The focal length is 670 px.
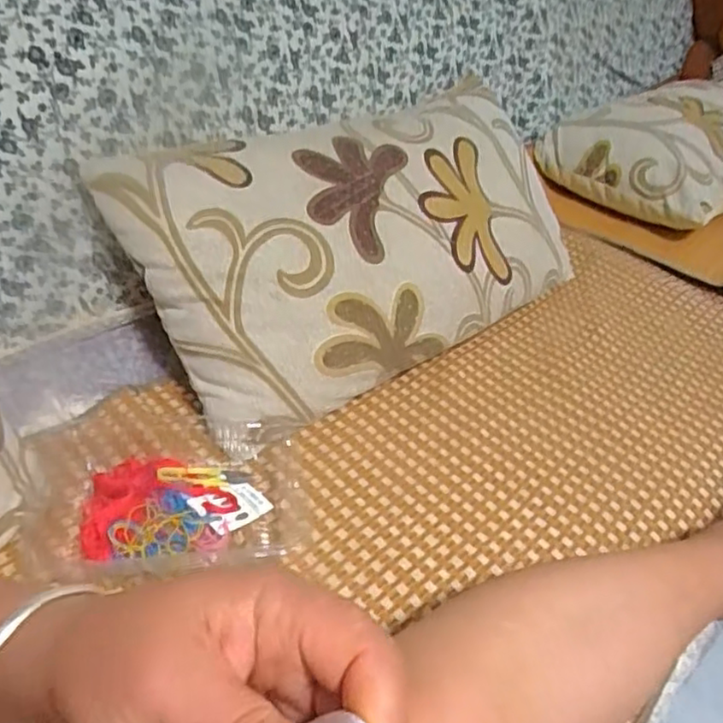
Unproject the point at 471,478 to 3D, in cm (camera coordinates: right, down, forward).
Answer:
(11.5, 12.2, 69.5)

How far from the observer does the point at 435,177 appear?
85.0cm

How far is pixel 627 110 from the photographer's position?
1314 mm

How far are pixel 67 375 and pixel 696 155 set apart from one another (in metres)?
1.113

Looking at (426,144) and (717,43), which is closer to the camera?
(426,144)

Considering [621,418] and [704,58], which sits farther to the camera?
[704,58]

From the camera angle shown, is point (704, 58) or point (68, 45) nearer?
point (68, 45)

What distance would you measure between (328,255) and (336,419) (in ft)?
0.593

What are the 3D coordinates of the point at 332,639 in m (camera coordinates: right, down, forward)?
(-0.009, 0.082, 0.195)

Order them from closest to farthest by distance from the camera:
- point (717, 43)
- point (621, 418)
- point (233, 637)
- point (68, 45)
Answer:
point (233, 637), point (68, 45), point (621, 418), point (717, 43)

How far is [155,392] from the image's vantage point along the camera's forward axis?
0.736 meters

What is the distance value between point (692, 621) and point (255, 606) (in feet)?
1.536

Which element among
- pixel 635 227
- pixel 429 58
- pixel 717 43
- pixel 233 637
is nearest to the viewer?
pixel 233 637

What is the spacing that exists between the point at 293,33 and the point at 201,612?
0.839 meters

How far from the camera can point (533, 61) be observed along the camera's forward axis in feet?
4.100

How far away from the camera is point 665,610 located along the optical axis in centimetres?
51.9

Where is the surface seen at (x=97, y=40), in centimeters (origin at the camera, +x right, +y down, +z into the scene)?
(-27.2, -33.1, 68.6)

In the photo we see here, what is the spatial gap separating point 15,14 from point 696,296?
3.350 feet

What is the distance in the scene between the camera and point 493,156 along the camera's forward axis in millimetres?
949

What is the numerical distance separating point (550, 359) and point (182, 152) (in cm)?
52.2

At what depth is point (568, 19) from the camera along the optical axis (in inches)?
50.49

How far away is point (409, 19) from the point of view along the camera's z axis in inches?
40.29

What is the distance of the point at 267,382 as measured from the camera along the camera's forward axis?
68.3 cm
